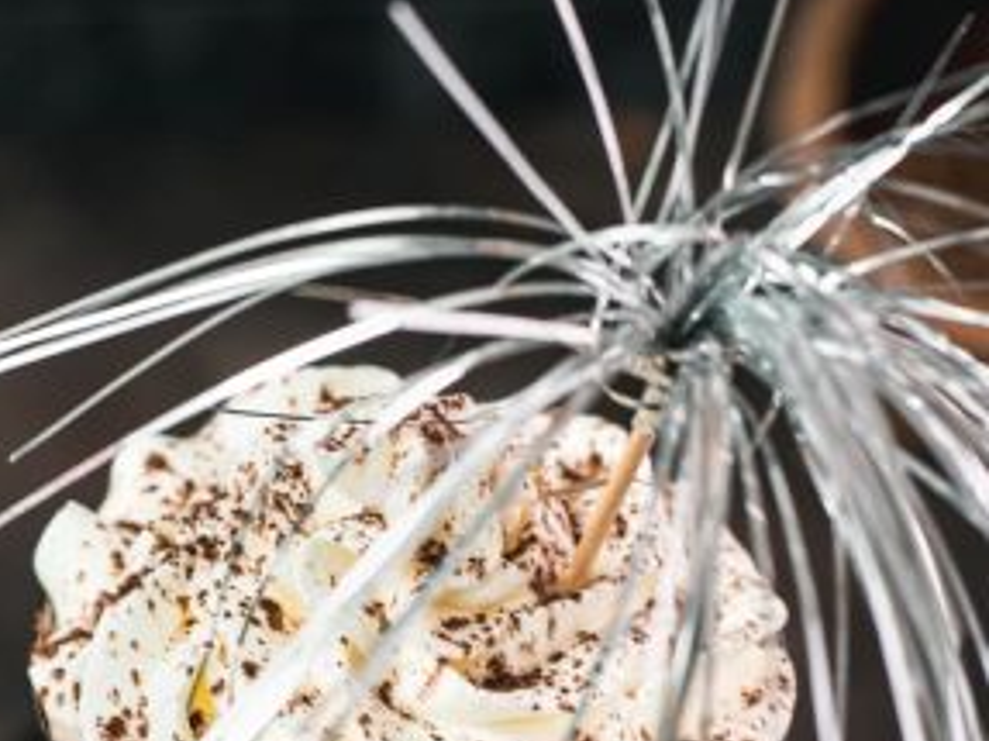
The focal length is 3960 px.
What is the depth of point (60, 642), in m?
0.44
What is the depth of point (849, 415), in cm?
36.9
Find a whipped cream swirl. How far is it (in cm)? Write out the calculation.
Position in the image: (453, 687)
Opposite edges: (46, 591), (783, 728)
Size in the image = √((783 - 46)² + (728 - 591)²) = 750 px
Physical size ≈ 8.0 cm
Depth = focal length · physical size / size in the image = 3960 · 8.0 / 750 = 42.2 cm
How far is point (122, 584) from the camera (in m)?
0.44
